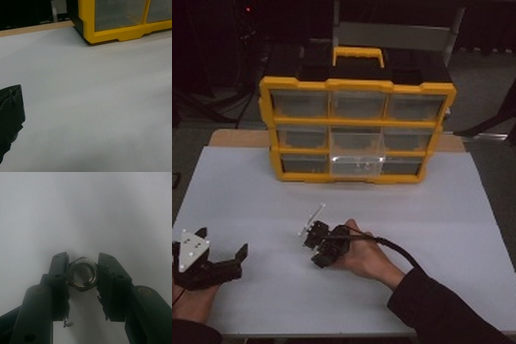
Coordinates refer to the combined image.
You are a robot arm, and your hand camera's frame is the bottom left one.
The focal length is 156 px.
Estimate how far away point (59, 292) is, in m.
0.077
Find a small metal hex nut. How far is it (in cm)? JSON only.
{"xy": [82, 272], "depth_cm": 9.4}
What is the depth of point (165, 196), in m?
0.124
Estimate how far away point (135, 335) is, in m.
0.064
